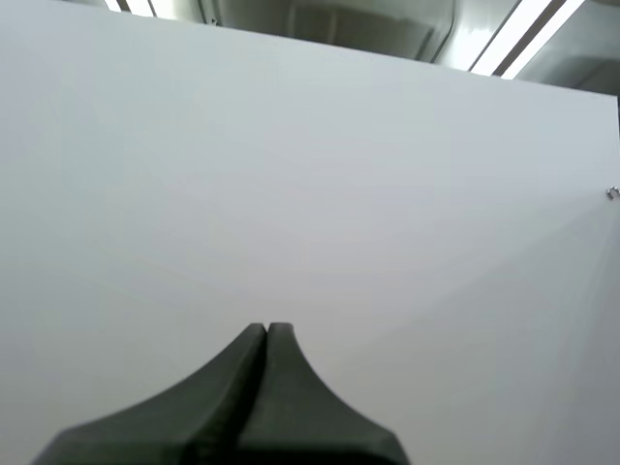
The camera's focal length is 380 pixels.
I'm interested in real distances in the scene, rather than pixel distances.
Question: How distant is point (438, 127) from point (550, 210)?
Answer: The distance is about 185 millimetres.

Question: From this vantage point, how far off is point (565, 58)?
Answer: That's 1848 millimetres.

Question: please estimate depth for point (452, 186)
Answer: Approximately 490 millimetres.

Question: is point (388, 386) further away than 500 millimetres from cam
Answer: No.

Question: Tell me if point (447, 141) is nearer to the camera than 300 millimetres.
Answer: No.

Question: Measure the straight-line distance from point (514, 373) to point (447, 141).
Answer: It comes to 302 millimetres.

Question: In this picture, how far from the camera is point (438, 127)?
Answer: Point (438, 127) sits about 506 millimetres away.

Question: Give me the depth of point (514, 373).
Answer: Point (514, 373) sits about 440 millimetres away.

